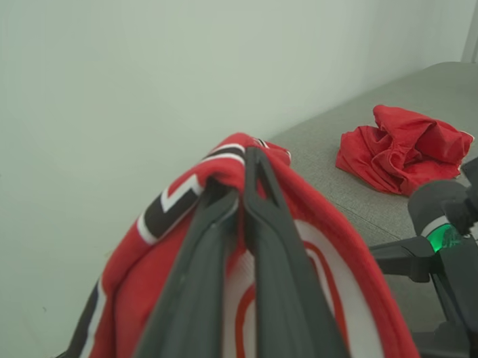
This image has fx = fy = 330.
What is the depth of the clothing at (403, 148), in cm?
48.9
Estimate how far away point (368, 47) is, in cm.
93.2
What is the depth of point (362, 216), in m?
0.492
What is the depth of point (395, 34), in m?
1.010
